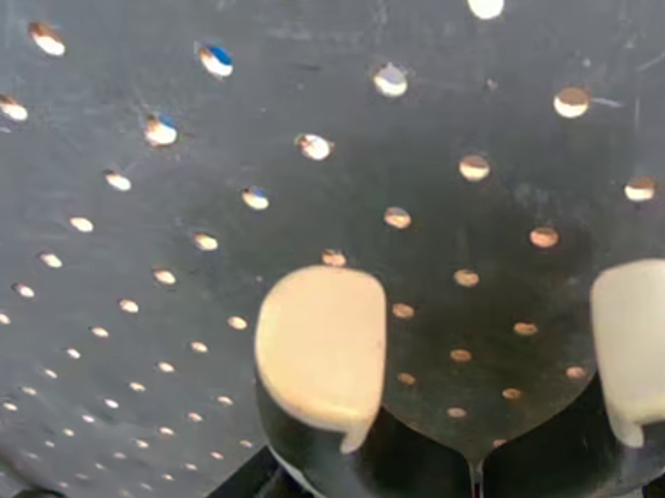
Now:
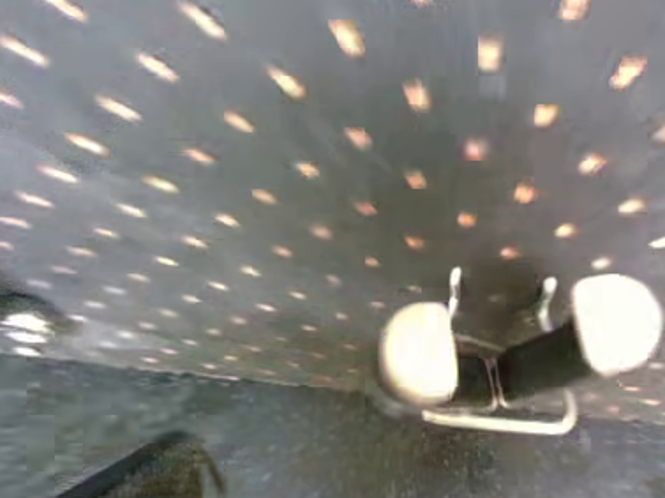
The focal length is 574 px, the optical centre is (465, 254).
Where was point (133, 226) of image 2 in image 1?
[144, 454]
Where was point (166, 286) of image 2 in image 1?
[168, 494]
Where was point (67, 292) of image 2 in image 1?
[86, 490]
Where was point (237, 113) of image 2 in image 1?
[227, 400]
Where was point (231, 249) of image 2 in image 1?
[222, 476]
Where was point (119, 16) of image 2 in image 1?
[146, 347]
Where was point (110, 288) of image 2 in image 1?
[121, 491]
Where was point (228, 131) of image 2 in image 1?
[220, 409]
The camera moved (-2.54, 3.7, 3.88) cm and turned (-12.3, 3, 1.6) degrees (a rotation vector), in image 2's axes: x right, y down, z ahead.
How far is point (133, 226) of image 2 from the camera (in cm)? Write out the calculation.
In image 1: (144, 454)
Lens distortion: small
Corrected for the turn = (144, 454) rotated by (12.3, -3, -1.6) degrees = (125, 336)
Disparity in y = 336 - 226 = 110 px
Pixels from centre = 336 - 254 = 82 px
Depth = (focal length · move down - pixels from centre · move ahead) / disparity = (574 · 3.7 - 82 · 3.88) / 110 = (2123.8 - 318.16) / 110 = 1805.64 / 110 = 16.4 cm
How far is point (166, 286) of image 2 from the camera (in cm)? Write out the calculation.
In image 1: (168, 494)
Lens distortion: small
Corrected for the turn = (168, 494) rotated by (12.3, -3, -1.6) degrees = (155, 372)
Disparity in y = 372 - 286 = 86 px
Pixels from centre = 372 - 254 = 118 px
Depth = (focal length · move down - pixels from centre · move ahead) / disparity = (574 · 3.7 - 118 · 3.88) / 86 = (2123.8 - 457.84) / 86 = 1665.96 / 86 = 19.4 cm
